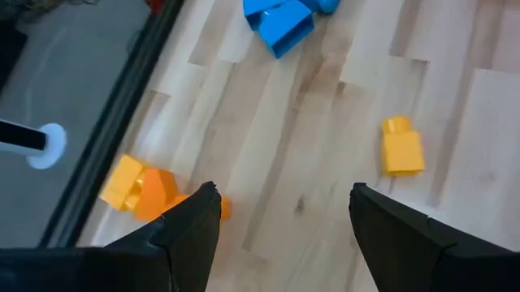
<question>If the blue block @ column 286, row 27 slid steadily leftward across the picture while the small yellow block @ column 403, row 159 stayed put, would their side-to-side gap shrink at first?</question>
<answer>no</answer>
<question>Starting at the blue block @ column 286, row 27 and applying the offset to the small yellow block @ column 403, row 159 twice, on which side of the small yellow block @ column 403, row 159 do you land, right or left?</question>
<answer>right</answer>
